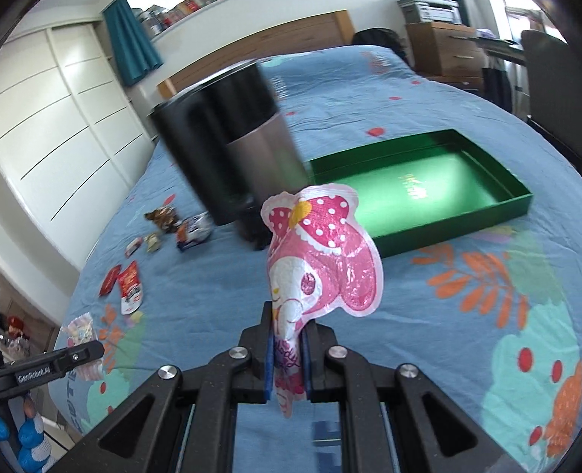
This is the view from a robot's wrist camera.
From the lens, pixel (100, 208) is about 1020 mm away.
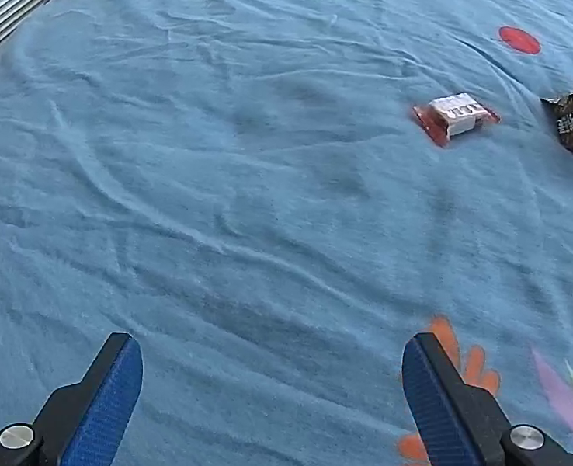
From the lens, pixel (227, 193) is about 273 mm away.
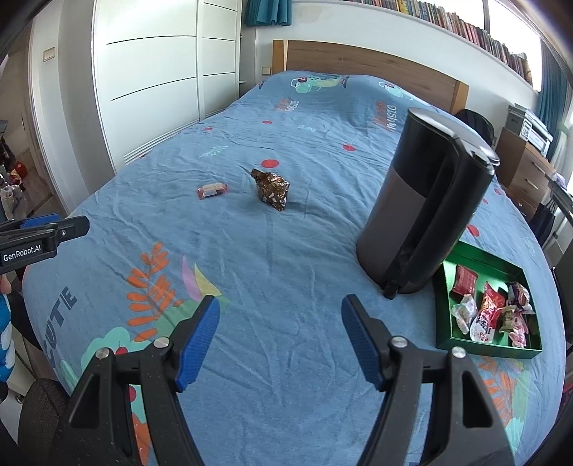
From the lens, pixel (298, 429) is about 160 mm away.
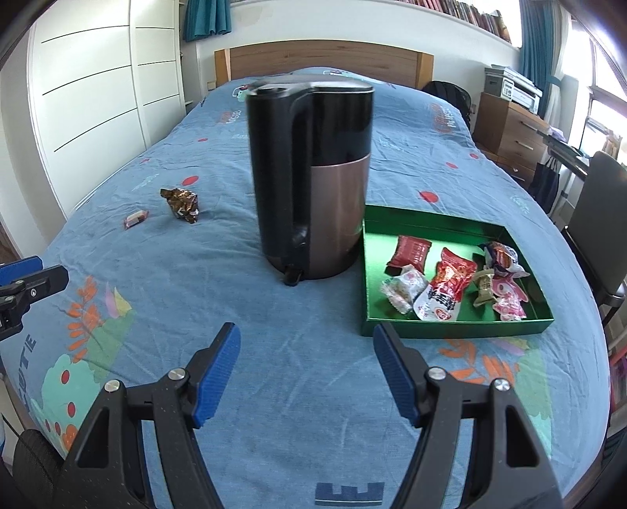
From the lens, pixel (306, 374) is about 215 mm away.
